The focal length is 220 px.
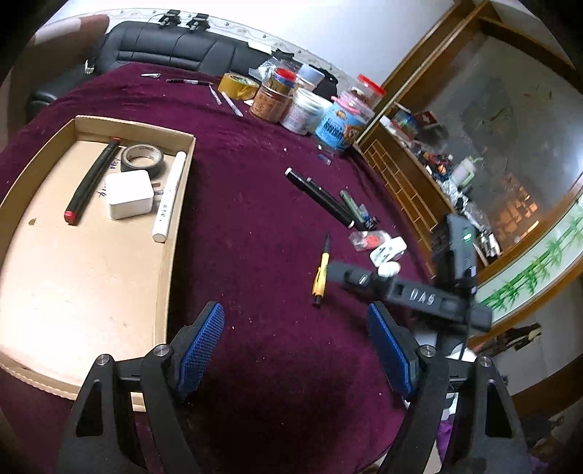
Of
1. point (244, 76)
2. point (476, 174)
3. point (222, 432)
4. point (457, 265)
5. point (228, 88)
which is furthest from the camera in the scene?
point (244, 76)

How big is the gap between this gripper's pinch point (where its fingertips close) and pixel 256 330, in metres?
0.080

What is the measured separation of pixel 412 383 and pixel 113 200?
0.242m

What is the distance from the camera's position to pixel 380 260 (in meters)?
0.347

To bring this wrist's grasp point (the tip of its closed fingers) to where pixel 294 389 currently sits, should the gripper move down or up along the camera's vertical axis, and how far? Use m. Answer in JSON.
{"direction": "down", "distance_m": 0.095}

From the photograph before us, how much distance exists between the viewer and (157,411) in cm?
4.4

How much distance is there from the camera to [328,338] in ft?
0.744

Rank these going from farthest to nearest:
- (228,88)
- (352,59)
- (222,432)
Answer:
(352,59) > (228,88) > (222,432)

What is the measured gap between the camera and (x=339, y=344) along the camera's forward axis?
0.751 feet

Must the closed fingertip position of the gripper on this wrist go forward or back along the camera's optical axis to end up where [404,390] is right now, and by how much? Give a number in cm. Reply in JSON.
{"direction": "back", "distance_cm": 6.9}

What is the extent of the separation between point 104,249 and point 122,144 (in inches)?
6.48

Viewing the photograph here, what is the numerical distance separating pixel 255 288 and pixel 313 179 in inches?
10.49

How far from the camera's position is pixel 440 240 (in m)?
0.190

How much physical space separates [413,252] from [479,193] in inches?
34.36

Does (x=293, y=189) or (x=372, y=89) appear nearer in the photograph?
(x=293, y=189)

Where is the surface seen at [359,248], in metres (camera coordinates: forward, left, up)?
(0.351, -0.107, -0.002)

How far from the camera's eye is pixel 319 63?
1246mm

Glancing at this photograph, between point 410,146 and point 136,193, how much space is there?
1.479m

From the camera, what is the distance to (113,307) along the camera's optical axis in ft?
0.428

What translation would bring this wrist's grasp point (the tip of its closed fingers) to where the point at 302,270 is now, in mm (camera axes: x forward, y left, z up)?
(134, -12, 7)

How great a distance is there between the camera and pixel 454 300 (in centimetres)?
14.9

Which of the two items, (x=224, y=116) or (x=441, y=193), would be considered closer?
(x=224, y=116)

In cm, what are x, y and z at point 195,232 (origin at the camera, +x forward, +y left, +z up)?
(21.5, 10.0, 1.5)

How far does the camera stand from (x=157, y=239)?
18.1 cm

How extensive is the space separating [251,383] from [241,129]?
1.360 ft

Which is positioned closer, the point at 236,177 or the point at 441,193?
the point at 236,177

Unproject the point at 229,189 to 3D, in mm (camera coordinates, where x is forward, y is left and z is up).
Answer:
(278, 83, 76)
